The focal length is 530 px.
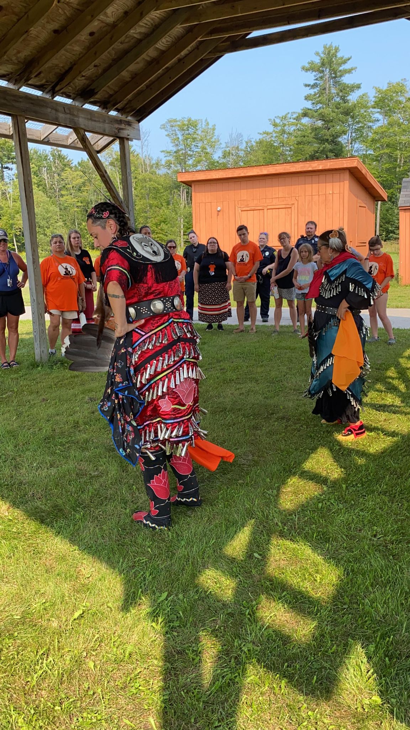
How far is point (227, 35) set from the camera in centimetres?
687

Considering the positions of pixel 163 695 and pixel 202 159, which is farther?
pixel 202 159

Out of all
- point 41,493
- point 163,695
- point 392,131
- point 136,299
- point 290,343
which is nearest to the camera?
point 163,695

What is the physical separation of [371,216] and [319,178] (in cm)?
768

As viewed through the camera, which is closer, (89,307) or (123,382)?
(123,382)

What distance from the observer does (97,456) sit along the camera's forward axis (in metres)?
4.45

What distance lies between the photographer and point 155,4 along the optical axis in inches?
221

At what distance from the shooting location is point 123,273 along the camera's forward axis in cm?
291

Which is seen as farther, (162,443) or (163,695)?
(162,443)

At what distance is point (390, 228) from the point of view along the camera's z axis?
4231 cm

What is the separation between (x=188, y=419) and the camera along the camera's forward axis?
317cm

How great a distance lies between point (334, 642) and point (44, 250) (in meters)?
47.3

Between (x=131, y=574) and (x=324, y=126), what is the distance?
5045cm

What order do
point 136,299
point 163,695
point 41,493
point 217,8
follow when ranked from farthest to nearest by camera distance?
point 217,8, point 41,493, point 136,299, point 163,695

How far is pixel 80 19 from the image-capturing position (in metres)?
5.80

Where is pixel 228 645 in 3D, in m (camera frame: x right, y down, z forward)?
(0.10, 1.22, 2.31)

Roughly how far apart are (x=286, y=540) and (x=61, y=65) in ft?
20.3

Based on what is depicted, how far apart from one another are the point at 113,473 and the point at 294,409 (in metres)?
2.22

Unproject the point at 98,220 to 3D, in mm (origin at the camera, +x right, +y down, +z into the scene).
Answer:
(-625, -846, 3098)

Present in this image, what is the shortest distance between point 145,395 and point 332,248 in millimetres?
2349

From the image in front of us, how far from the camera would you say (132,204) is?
8.25 metres

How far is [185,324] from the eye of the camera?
316 centimetres

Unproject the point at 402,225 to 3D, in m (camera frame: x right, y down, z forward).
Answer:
(6.75, -4.75, 18.08)
